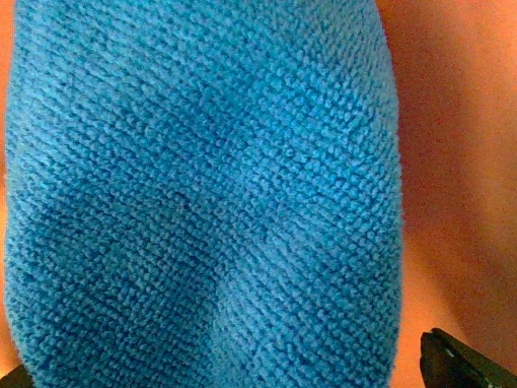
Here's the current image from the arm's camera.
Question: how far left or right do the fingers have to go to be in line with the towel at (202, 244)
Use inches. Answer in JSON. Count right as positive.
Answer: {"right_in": -0.4}

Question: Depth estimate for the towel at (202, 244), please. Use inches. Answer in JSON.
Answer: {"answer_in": 3.1}

